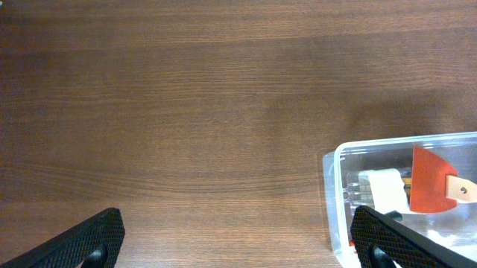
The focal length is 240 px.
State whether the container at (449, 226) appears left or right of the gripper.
Right.
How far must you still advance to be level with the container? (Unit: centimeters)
20.3 cm.
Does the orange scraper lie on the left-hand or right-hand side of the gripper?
Right.
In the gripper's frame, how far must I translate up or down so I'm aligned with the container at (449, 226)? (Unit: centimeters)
Down 22.2 cm.
